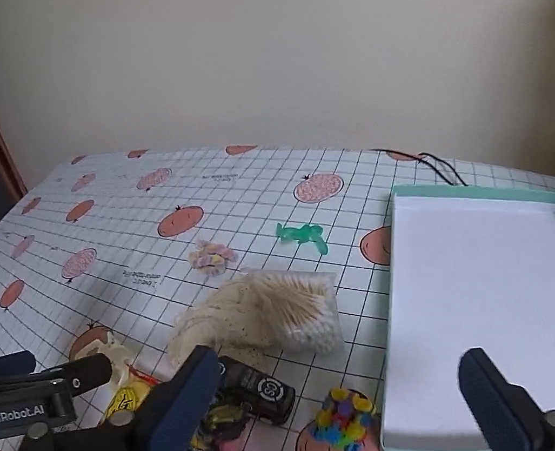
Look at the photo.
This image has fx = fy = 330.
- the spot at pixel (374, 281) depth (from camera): 31.3 cm
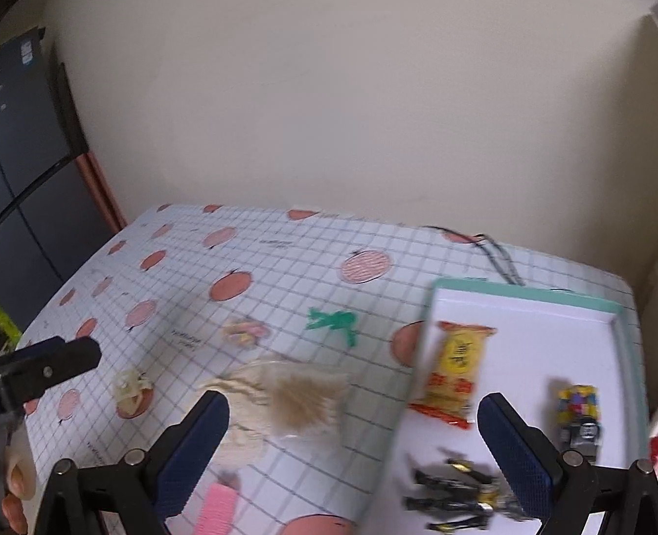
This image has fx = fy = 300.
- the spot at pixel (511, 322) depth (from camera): 27.1 cm
